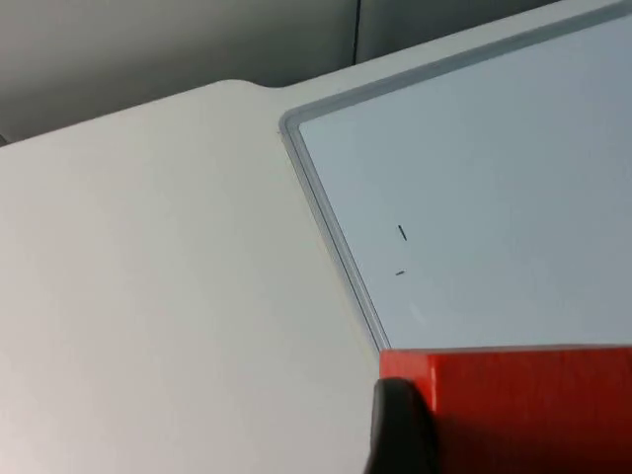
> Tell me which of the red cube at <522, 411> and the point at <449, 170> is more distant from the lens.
the point at <449, 170>
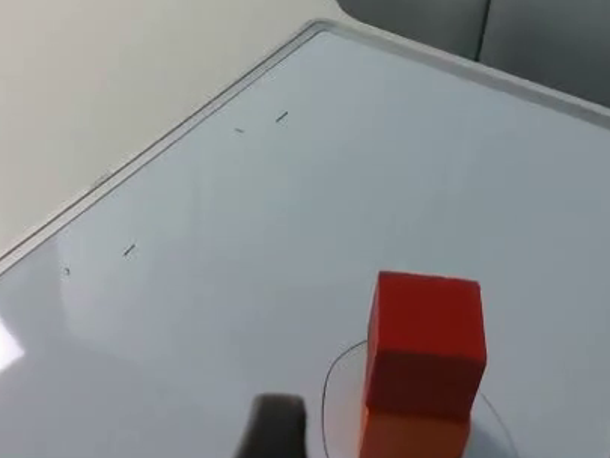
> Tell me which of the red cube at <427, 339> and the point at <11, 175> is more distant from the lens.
the point at <11, 175>
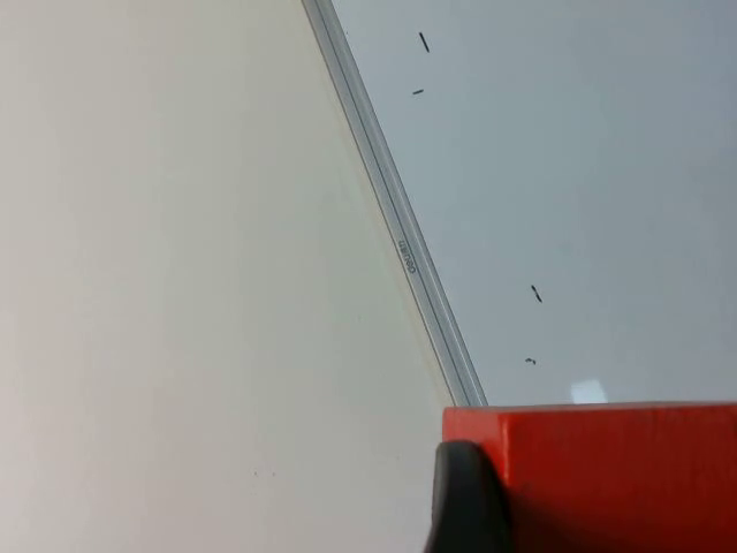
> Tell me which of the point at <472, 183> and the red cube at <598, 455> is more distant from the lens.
the point at <472, 183>
